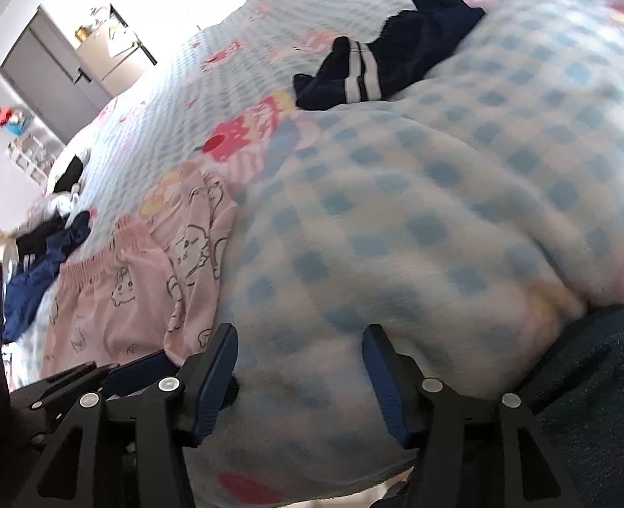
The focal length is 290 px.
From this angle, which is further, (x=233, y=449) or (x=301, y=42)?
(x=301, y=42)

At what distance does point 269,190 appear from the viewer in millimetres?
167

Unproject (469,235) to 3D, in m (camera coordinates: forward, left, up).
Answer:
(0.105, -0.066, 0.008)

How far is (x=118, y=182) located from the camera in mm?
394

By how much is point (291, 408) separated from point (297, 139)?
171mm

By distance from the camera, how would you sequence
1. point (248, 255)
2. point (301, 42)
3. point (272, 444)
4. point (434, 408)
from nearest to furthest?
point (434, 408) < point (272, 444) < point (248, 255) < point (301, 42)

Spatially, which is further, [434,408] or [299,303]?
[299,303]

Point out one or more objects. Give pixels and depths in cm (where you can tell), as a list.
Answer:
- pink garment (136, 298): 17.1 cm
- person (597, 394)

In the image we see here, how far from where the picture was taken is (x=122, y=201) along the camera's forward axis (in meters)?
0.326

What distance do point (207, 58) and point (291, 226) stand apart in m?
0.833

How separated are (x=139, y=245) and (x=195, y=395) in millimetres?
167

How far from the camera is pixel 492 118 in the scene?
125mm

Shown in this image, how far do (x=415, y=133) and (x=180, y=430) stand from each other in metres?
0.165

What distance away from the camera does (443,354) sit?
9.8 cm

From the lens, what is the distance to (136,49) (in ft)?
4.458

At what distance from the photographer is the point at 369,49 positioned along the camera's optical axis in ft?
0.841

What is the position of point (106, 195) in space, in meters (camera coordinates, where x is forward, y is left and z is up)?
(0.388, 0.352, 0.103)

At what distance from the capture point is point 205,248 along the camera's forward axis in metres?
0.165
